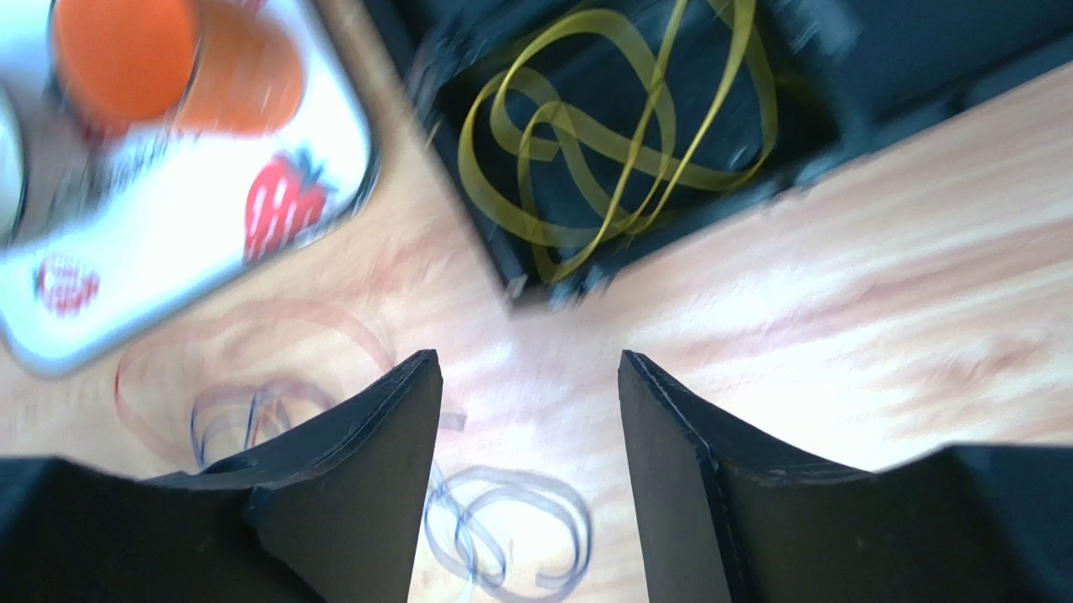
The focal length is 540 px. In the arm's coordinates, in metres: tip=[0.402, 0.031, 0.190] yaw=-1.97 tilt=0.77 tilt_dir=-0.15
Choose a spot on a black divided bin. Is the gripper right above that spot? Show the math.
Black divided bin: pixel (884, 64)
Where the gripper would land: (600, 287)
Offset right in the picture ≈ 0.139 m
Offset up in the picture ≈ 0.113 m
Picture right, in the arm's axes = (cos(yaw), sin(yaw)) = (cos(-1.97), sin(-1.97)) = (-0.389, -0.921)
Picture up, in the arm's axes = (-sin(yaw), cos(yaw)) = (0.921, -0.389)
Move = offset right · picture right + offset up · picture up = 0.139 · (-0.389, -0.921) + 0.113 · (0.921, -0.389) = (0.050, -0.172) m
Goal = tip + move = (0.402, 0.031) + (0.050, -0.172) = (0.452, -0.141) m
Length of the move = √(0.050² + (-0.172)²) = 0.179 m
Lined up (within 0.02 m)? 0.179 ≥ 0.02, so no
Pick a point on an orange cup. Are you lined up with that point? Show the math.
Orange cup: pixel (180, 64)
Where the gripper would land: (600, 287)
Offset right in the picture ≈ -0.194 m
Offset up in the picture ≈ 0.118 m
Picture right, in the arm's axes = (cos(yaw), sin(yaw)) = (cos(-1.97), sin(-1.97)) = (-0.389, -0.921)
Picture up, in the arm's axes = (-sin(yaw), cos(yaw)) = (0.921, -0.389)
Move = offset right · picture right + offset up · picture up = -0.194 · (-0.389, -0.921) + 0.118 · (0.921, -0.389) = (0.184, 0.133) m
Goal = tip + move = (0.402, 0.031) + (0.184, 0.133) = (0.586, 0.164) m
Length of the move = √(0.184² + 0.133²) = 0.227 m
Lined up (within 0.02 m)? 0.227 ≥ 0.02, so no
